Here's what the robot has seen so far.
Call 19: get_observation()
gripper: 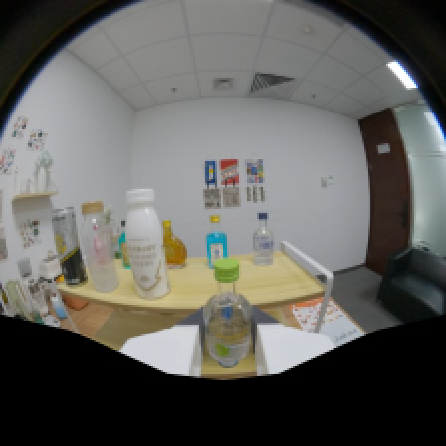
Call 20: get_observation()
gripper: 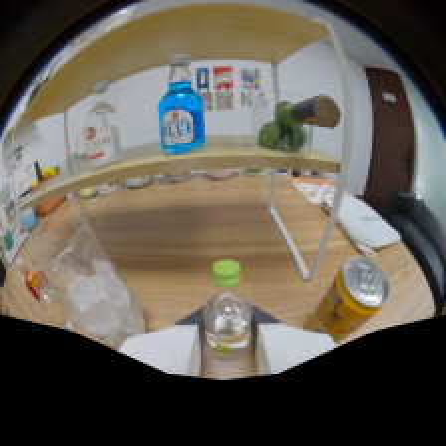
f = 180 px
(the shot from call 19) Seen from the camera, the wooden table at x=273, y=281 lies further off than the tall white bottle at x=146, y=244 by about 4.8 cm.
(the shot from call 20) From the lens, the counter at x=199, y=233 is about 30.8 cm away.
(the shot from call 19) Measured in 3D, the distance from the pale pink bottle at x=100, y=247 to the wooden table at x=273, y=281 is 26.7 cm.
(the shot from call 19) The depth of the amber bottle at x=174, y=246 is 31.9 cm.
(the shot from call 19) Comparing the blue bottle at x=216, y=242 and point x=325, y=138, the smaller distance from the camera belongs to the blue bottle at x=216, y=242.
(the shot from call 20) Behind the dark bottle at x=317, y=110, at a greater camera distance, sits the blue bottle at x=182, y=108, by 4.2 cm.
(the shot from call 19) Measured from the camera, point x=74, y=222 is 22.7 cm away.
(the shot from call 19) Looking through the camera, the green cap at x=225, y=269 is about 10.8 cm away.
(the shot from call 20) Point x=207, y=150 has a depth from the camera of 14.3 cm.
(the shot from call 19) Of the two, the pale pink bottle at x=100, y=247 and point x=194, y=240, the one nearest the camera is the pale pink bottle at x=100, y=247.
